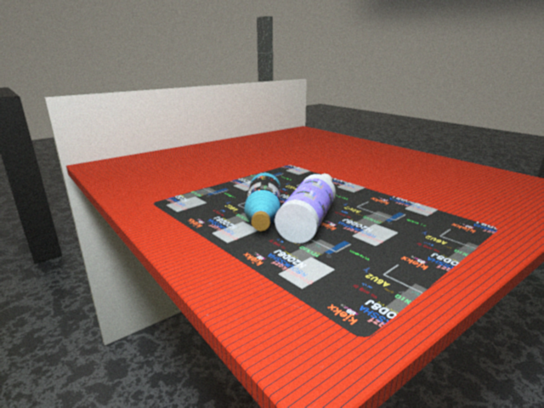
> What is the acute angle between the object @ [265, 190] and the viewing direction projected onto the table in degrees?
Roughly 2 deg
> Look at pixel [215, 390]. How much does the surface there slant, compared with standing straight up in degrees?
Roughly 90 deg
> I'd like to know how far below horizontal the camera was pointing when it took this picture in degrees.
Roughly 23 deg
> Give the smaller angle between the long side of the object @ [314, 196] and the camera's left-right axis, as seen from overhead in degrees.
Roughly 70 deg
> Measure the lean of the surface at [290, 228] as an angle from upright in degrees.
Roughly 0 deg
